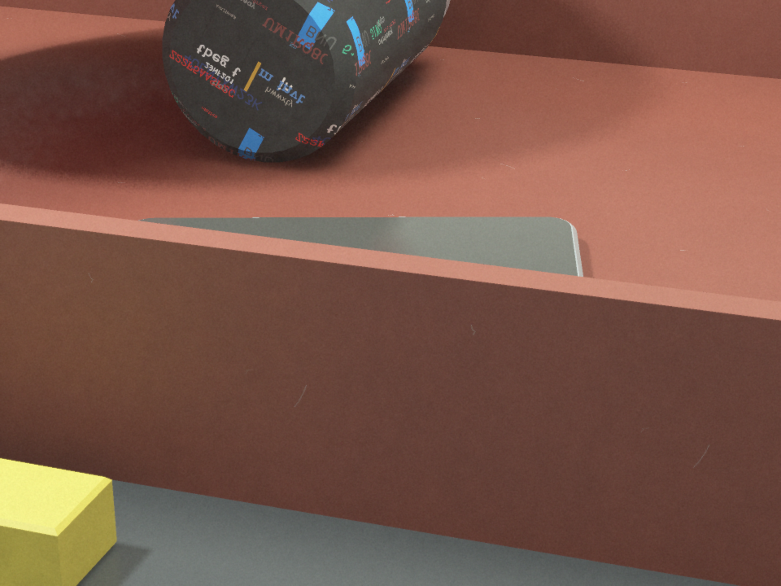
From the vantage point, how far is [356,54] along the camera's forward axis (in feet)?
2.504

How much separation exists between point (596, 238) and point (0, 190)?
22.3 centimetres

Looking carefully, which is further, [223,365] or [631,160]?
[631,160]

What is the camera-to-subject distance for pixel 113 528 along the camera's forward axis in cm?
54.1

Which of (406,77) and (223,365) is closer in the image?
(223,365)

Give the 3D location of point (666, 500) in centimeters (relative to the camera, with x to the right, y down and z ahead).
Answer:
(6.9, 5.2, 52.0)

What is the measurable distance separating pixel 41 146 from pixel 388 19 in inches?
5.71

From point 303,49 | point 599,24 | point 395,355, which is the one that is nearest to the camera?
point 395,355

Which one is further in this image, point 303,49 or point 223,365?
point 303,49

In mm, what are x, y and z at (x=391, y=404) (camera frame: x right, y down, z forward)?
(0, 29, 536)

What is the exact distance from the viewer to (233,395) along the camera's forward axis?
551mm

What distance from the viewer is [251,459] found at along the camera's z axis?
55.8cm

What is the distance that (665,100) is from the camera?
0.849m

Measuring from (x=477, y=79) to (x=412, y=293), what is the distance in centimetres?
36.9

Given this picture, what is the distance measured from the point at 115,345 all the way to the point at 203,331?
2.7 cm

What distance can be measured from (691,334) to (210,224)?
0.256m

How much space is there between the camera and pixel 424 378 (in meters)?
0.529

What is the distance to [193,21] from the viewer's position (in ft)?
2.527

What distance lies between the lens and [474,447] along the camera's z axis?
0.533m

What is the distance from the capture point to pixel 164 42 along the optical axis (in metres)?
0.782

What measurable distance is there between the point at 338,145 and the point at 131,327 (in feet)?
0.876

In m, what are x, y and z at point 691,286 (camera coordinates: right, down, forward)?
(0.099, -0.002, 0.682)

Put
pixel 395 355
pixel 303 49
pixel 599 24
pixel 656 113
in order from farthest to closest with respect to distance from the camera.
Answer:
1. pixel 599 24
2. pixel 656 113
3. pixel 303 49
4. pixel 395 355
